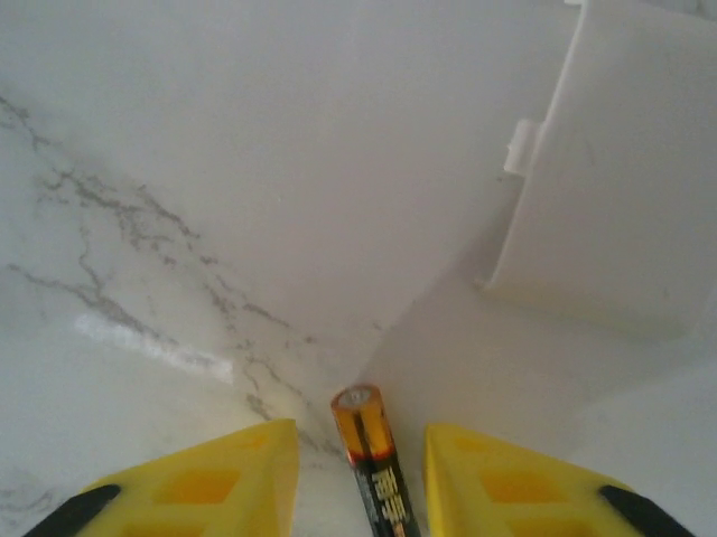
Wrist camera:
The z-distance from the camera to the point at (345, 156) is 8.4 centimetres.
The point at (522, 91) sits 8.0 centimetres from the camera.
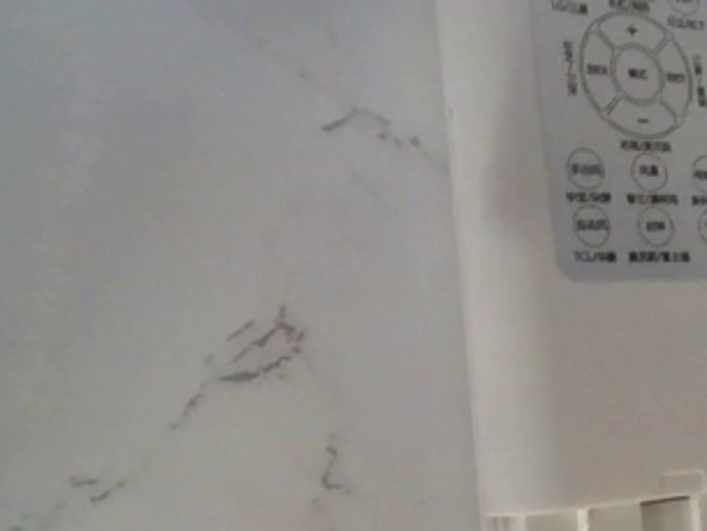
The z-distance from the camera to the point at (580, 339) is 12.6 centimetres.
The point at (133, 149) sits 13.3 centimetres from the camera.
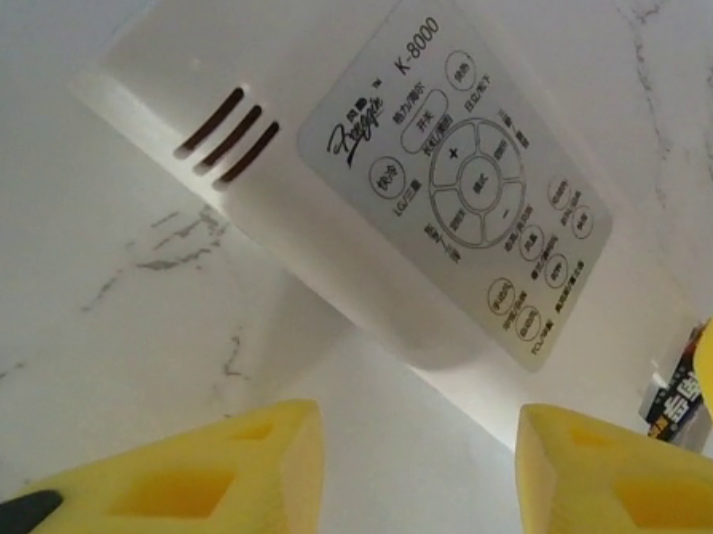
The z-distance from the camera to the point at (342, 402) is 10.9 centimetres.
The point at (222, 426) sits 8.3 centimetres from the camera.
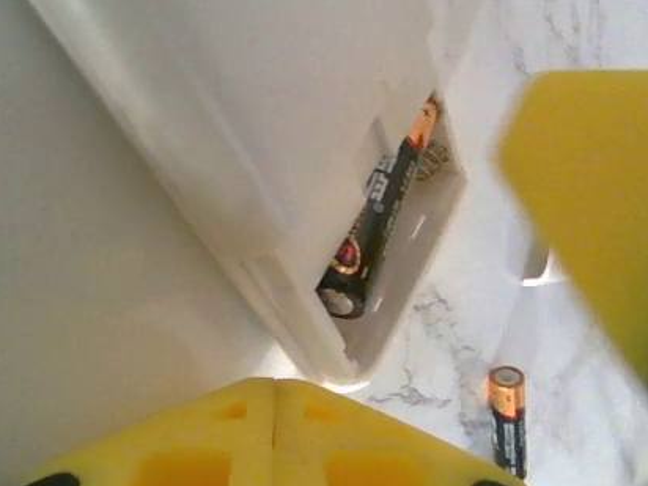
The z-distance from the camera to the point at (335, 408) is 8.2 centimetres.
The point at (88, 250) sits 7.0 centimetres from the camera.
